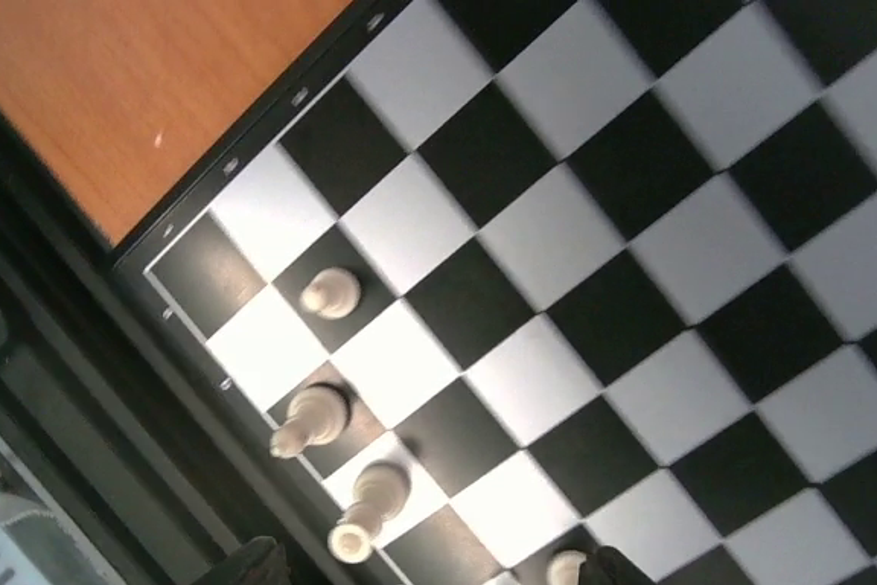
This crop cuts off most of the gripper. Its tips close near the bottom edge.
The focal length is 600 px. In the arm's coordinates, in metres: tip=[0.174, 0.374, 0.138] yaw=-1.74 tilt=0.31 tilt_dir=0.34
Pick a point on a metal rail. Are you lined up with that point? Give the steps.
Metal rail: pixel (0, 538)
Going straight down, the gripper lands at: (490, 414)
Error right in the picture ≈ -0.215 m
Error up in the picture ≈ -0.071 m
Picture right, in the arm's axes = (cos(yaw), sin(yaw)) = (cos(-1.74), sin(-1.74)) = (-0.168, -0.986)
Picture up, in the arm's axes = (-sin(yaw), cos(yaw)) = (0.986, -0.168)
Move = error right × picture right + error up × picture up = -0.215 × (-0.168, -0.986) + (-0.071) × (0.986, -0.168) = (-0.034, 0.224) m
Goal = tip + move = (0.174, 0.374) + (-0.034, 0.224) = (0.140, 0.598) m
Length of the move = √((-0.034)² + 0.224²) = 0.227 m
Lined up (within 0.02 m)? 0.227 ≥ 0.02, so no
